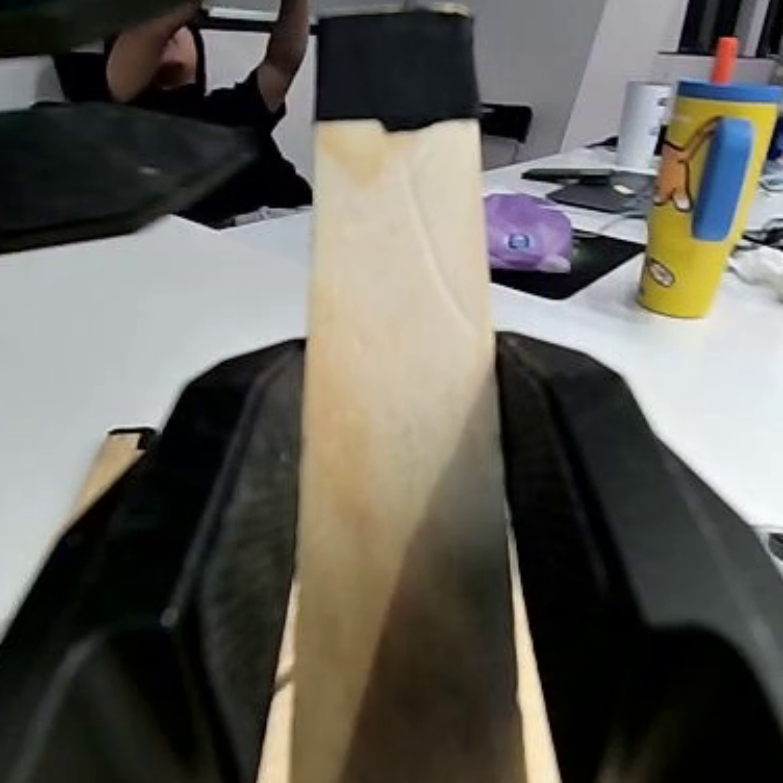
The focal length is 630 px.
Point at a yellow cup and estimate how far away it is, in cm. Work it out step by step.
Pixel: (719, 134)
Endpoints: (676, 315), (732, 86)
Size in the image = sqrt((732 - 676)^2 + (315 - 86)^2) = 236 px
Real size: about 19.9 cm
Distance = focal length * real size / size in the image = 630 * 19.9 / 236 = 53.1 cm
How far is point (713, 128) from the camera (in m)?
0.518
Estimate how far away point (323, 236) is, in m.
0.095
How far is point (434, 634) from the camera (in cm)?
7.7
